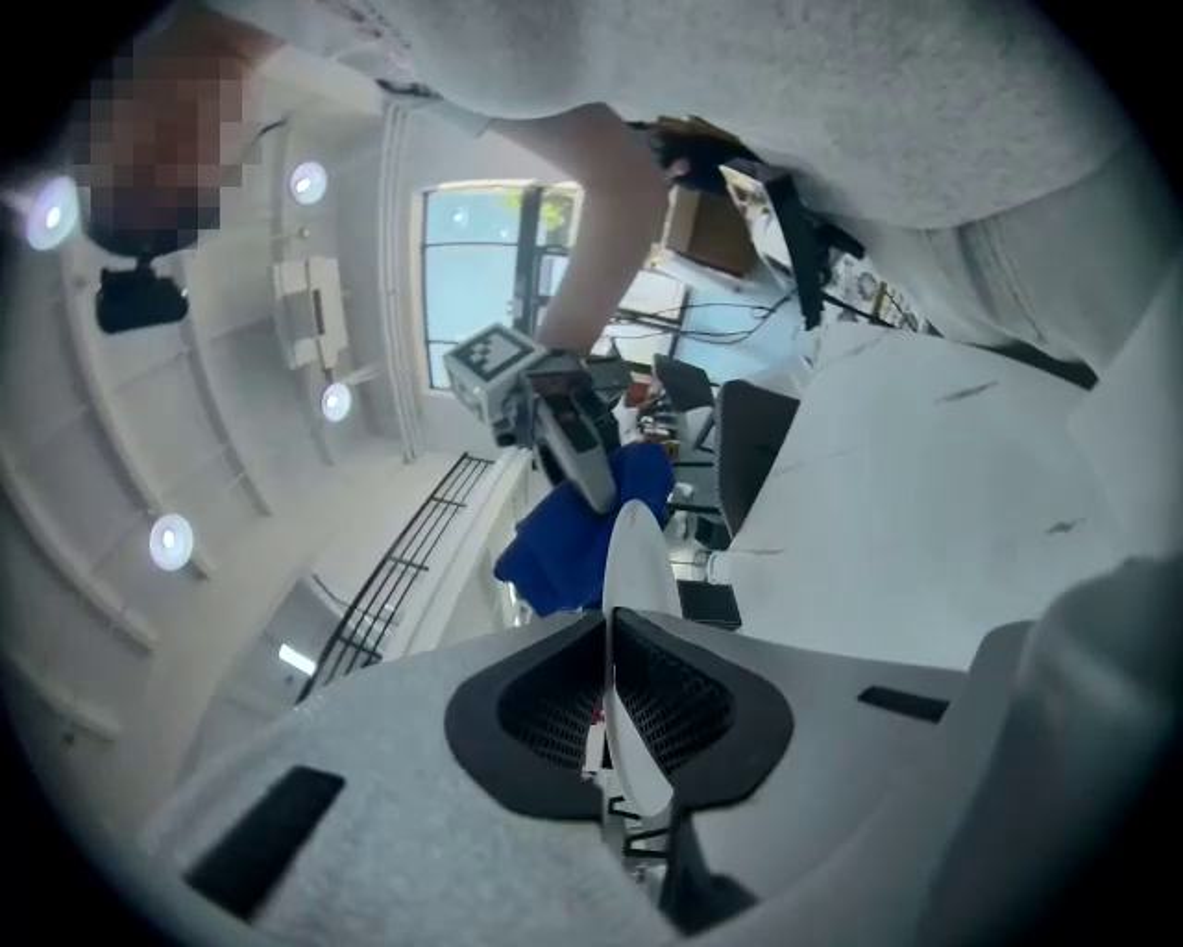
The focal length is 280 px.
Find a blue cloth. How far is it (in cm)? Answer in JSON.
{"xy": [557, 557], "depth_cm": 17.4}
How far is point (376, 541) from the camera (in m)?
3.663
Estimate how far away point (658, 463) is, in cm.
22.1
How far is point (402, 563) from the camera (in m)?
3.258
